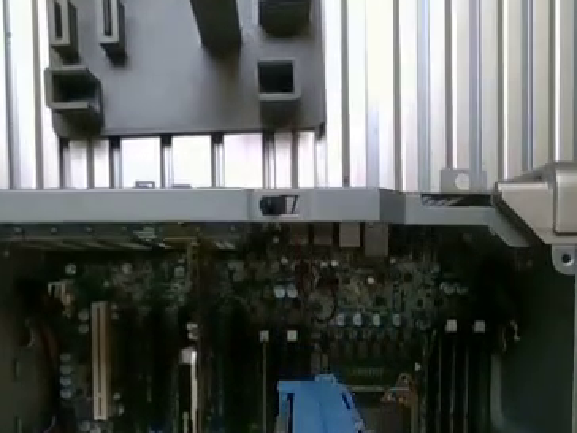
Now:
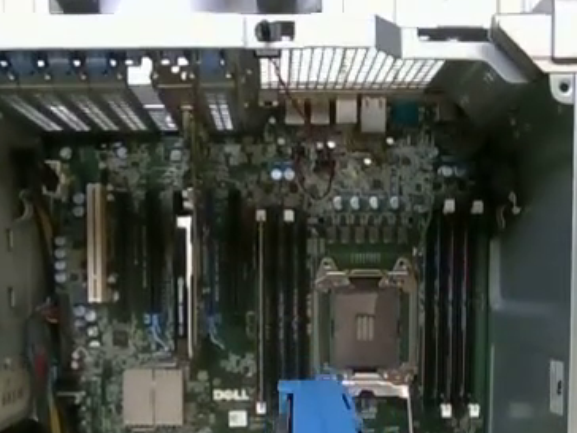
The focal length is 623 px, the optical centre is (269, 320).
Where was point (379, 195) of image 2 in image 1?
[382, 312]
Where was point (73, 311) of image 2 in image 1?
[78, 427]
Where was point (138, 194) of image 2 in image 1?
[143, 310]
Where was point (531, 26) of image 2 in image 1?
[533, 197]
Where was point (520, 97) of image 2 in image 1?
[522, 250]
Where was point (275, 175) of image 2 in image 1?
[278, 292]
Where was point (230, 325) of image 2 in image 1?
out of view
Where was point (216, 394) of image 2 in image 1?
out of view
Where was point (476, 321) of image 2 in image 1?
out of view
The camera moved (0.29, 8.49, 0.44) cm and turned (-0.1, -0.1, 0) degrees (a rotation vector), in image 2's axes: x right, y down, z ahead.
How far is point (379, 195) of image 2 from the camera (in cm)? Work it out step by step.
In image 1: (382, 312)
Lens distortion: small
Corrected for the turn = (382, 312) rotated by (0.1, 0.1, 0) degrees = (383, 311)
Disparity in y = 311 − 195 = 116 px
Pixels from centre = 311 − 320 = -9 px
Depth = (focal length × move down − pixels from centre × move ahead) / disparity = (623 × 8.49 − (-9) × 0.44) / 116 = (5289.27 − (-3.96)) / 116 = 5293.23 / 116 = 45.6 cm
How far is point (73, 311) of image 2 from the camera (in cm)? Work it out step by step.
In image 1: (78, 427)
Lens distortion: small
Corrected for the turn = (78, 427) rotated by (0.1, 0.1, 0) degrees = (79, 426)
Disparity in y = 426 − 311 = 115 px
Pixels from centre = 426 − 320 = 106 px
Depth = (focal length × move down − pixels from centre × move ahead) / disparity = (623 × 8.49 − 106 × 0.44) / 115 = (5289.27 − 46.64) / 115 = 5242.63 / 115 = 45.6 cm
